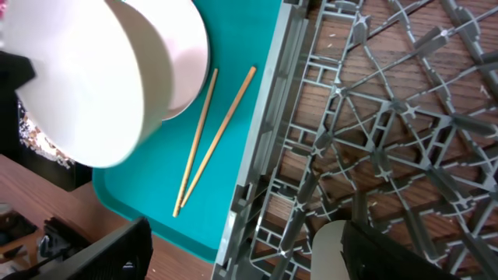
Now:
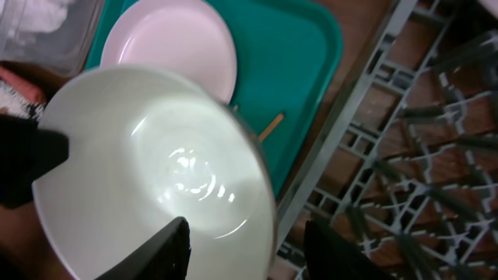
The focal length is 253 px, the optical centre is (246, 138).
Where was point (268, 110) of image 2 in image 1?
[243, 66]
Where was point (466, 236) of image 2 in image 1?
[436, 140]
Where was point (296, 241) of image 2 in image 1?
[287, 177]
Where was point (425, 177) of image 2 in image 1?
[389, 93]
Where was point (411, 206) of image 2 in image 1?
[380, 123]
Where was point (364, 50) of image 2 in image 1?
out of view
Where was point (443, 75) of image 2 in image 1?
out of view
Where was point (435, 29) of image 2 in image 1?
out of view
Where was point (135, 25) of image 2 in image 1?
hidden
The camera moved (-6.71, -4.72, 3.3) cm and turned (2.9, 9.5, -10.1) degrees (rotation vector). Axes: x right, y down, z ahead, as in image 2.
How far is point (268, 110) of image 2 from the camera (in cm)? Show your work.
Same point in image 1: (243, 66)
Lens distortion: small
With the camera's turn undone = (243, 66) rotated by (-2.9, -9.5, 10.1) degrees = (213, 76)
Disparity in x = 213 - 268 = -55 px
Pixels from centre = 213 - 246 = -33 px
Depth = (focal length * move right - pixels from centre * move ahead) / disparity = (253 * (-6.71) - (-33) * 3.3) / (-55) = (-1697.63 - (-108.9)) / (-55) = -1588.73 / (-55) = 28.9 cm
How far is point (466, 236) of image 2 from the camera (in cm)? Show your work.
Same point in image 1: (436, 140)
Lens distortion: small
With the camera's turn undone = (436, 140) rotated by (-2.9, -9.5, 10.1) degrees = (374, 179)
Disparity in x = 374 - 466 = -92 px
Pixels from centre = 374 - 246 = 128 px
Depth = (focal length * move right - pixels from centre * move ahead) / disparity = (253 * (-6.71) - 128 * 3.3) / (-92) = (-1697.63 - 422.4) / (-92) = -2120.03 / (-92) = 23.0 cm
